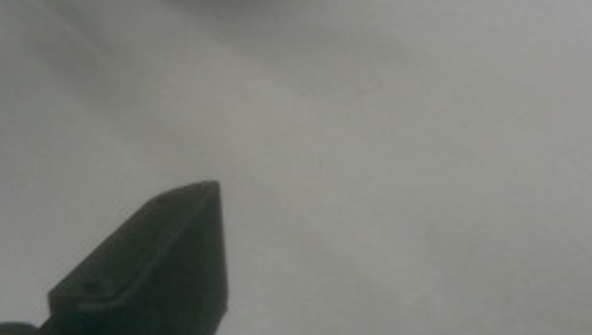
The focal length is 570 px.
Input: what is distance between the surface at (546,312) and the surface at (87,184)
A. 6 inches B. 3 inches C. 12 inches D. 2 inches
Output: A.
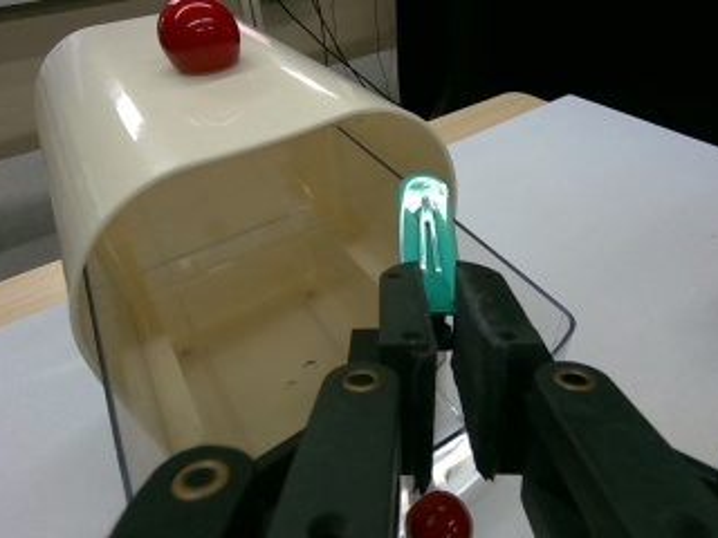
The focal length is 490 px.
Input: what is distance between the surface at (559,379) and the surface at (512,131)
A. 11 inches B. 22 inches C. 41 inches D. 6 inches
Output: B.
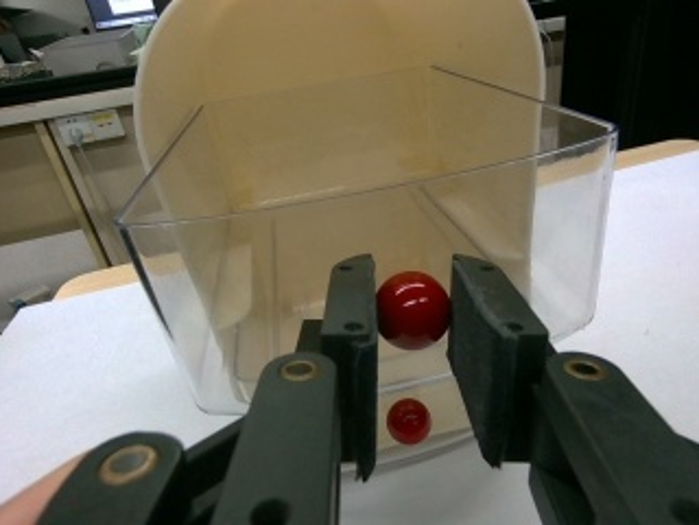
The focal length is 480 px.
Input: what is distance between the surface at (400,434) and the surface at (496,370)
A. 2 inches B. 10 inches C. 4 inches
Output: C.
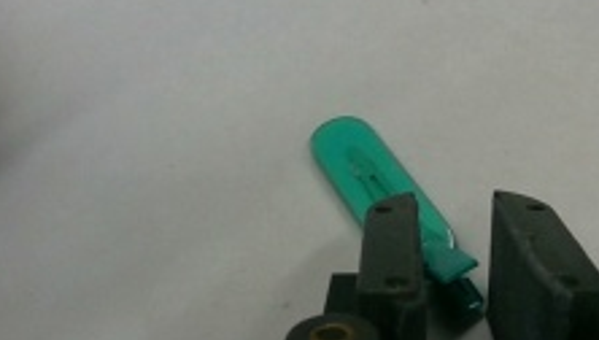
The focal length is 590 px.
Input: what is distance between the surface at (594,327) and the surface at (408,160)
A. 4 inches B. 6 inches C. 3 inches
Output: C.
